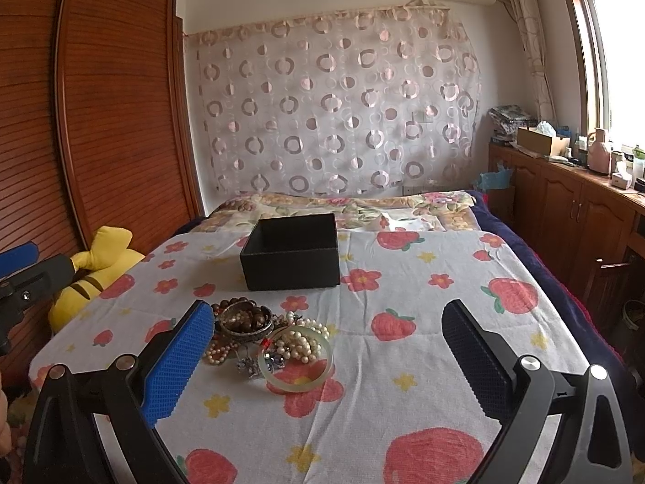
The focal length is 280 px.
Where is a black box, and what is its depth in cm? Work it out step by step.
Location: (287, 254)
Edge pixels: (240, 257), (338, 249)
Apparent span = sqrt((338 - 240)^2 + (257 - 249)^2) = 98 px
Actual span: about 12.5 cm
Distance from the camera = focal length * actual span / apparent span = 280 * 12.5 / 98 = 35.7 cm
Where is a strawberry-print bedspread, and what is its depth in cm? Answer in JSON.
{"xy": [396, 431], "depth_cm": 17.1}
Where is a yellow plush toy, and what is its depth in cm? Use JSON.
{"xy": [109, 258], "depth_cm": 61.3}
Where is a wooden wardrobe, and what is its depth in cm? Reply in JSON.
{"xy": [114, 70], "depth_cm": 73.6}
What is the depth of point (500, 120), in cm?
177.2
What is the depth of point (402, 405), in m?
0.20
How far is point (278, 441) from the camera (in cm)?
17.0
